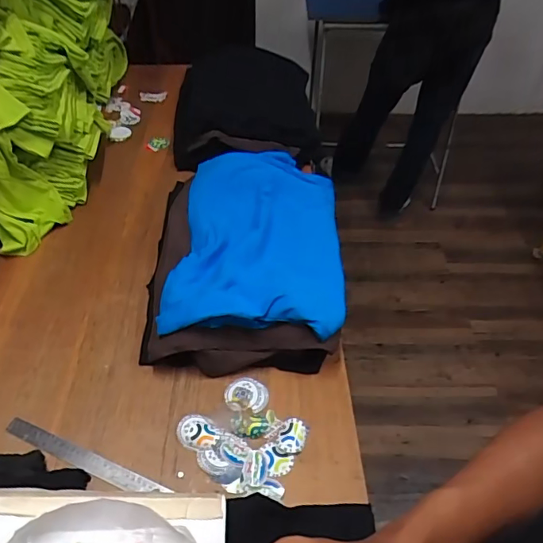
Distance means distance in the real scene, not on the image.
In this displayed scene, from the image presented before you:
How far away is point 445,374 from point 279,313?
1.230 meters

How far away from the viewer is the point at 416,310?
2014 millimetres

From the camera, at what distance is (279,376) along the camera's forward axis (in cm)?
83.4

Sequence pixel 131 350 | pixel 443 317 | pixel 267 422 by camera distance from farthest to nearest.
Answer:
pixel 443 317, pixel 131 350, pixel 267 422

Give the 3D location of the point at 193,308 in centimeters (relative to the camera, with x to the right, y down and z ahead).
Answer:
(-13.0, 6.3, 79.1)

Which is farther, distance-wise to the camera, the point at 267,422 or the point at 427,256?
the point at 427,256

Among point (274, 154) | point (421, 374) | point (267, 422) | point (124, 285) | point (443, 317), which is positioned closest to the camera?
point (267, 422)

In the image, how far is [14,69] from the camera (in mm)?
939

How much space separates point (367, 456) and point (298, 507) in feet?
3.080

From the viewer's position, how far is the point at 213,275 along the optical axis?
861 millimetres

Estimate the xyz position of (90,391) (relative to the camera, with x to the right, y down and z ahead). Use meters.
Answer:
(-0.303, 0.203, 0.782)

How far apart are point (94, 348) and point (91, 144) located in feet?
1.861

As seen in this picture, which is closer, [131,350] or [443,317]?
[131,350]

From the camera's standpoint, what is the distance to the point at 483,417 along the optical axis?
5.502 feet

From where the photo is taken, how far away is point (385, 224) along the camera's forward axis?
2.402 meters

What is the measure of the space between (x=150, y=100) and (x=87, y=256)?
62.1 cm

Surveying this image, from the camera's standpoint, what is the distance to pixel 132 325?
88.3 cm

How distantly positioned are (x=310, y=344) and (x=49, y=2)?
1009 mm

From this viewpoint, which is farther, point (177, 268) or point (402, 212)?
point (402, 212)

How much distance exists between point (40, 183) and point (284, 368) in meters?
0.663

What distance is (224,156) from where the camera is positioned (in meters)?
1.125

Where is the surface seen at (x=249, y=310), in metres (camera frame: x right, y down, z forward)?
(-0.036, 0.065, 0.789)

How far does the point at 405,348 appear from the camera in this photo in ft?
6.123
